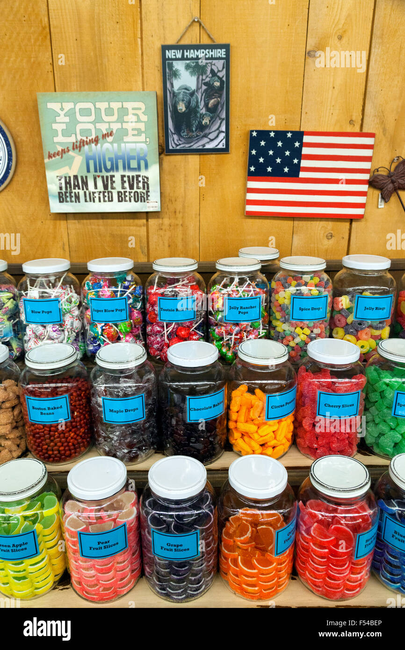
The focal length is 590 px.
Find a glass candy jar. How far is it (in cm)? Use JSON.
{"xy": [256, 528], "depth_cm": 103.8}
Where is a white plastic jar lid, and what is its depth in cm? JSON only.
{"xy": [340, 476], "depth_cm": 105.9}
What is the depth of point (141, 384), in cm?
116.8
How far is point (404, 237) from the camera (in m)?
1.485
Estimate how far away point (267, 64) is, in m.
1.355
